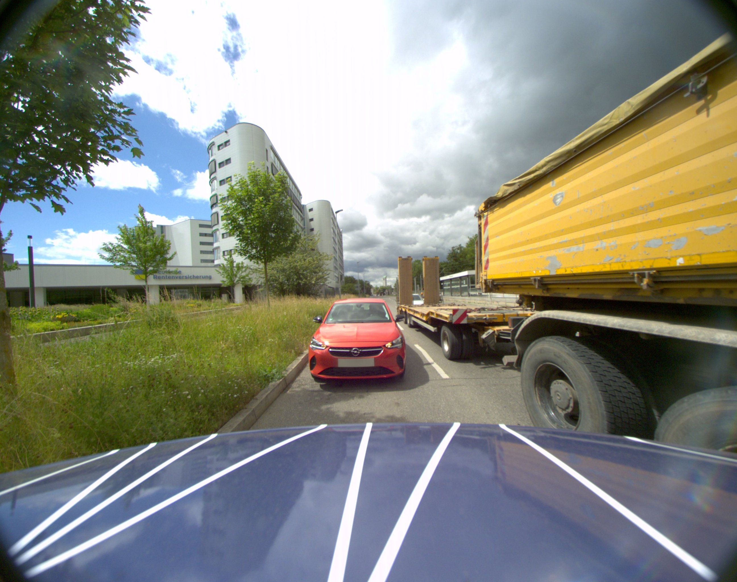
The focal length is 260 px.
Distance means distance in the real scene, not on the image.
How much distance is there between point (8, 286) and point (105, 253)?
25315 mm

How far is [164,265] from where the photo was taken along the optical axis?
16806 millimetres

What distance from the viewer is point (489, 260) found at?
3362 millimetres

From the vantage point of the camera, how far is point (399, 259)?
14.5 metres

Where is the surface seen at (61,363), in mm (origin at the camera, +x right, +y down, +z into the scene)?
(-5586, 1267, 4683)

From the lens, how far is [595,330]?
2.34 meters

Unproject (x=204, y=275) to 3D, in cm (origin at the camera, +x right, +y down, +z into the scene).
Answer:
(-2278, -255, 3568)

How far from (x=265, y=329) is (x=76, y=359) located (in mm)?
3569

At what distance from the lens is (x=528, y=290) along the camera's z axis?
104 inches

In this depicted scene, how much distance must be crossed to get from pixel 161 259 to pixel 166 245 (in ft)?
2.94

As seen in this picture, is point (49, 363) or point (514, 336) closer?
point (514, 336)

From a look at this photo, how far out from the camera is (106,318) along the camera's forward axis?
45.5 feet

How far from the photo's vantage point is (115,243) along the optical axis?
620 inches

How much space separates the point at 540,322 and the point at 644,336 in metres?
0.96

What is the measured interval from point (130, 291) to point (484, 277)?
180 ft

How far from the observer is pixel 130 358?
195 inches

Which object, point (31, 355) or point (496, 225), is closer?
point (496, 225)

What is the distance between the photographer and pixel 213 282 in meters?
36.2

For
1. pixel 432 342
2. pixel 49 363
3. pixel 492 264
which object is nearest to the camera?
pixel 492 264

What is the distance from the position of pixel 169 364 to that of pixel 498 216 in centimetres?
580

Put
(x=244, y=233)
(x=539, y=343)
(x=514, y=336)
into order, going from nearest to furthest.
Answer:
(x=539, y=343) → (x=514, y=336) → (x=244, y=233)

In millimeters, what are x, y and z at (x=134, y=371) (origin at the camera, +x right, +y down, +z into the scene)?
(-3749, 1231, 4111)

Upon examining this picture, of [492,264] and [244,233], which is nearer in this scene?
[492,264]
